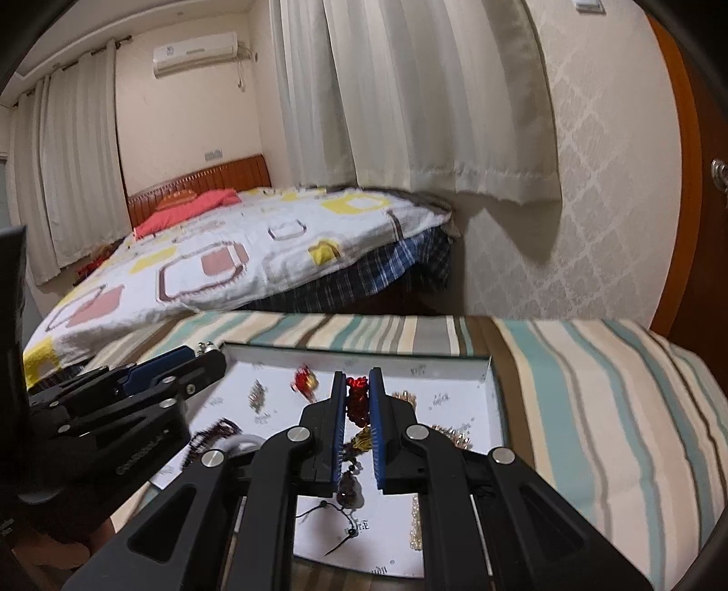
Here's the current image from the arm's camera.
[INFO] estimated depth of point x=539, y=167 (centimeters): 49
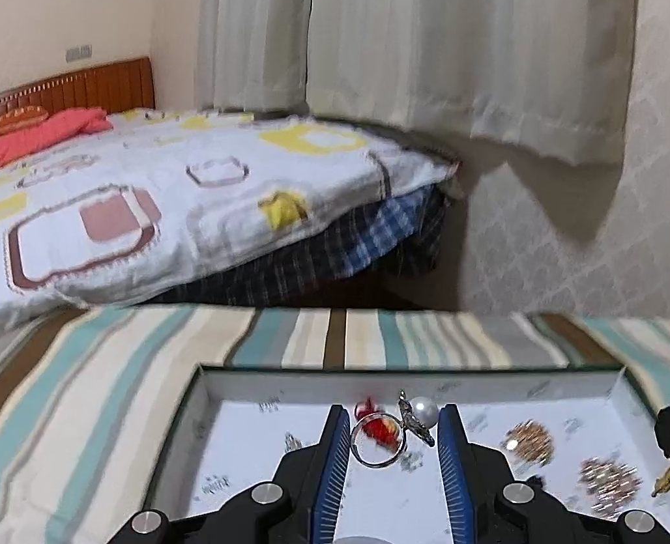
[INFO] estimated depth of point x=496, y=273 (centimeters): 93
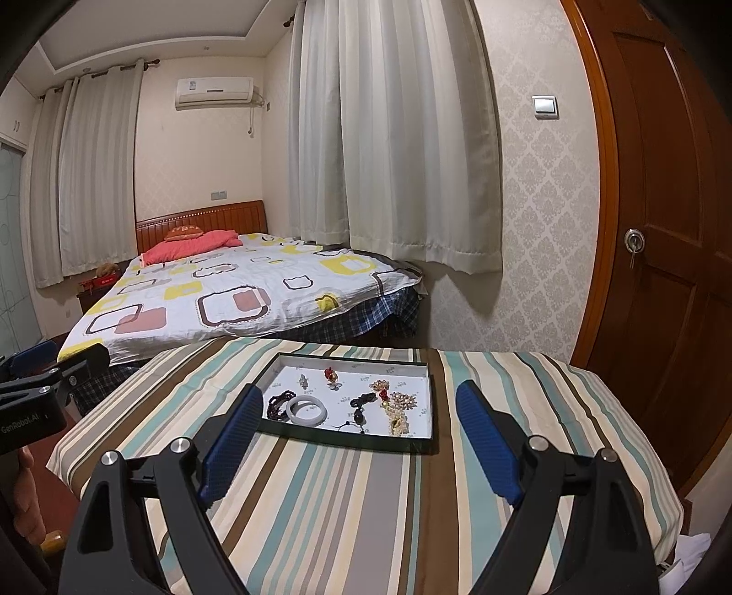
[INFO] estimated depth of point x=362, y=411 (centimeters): 48
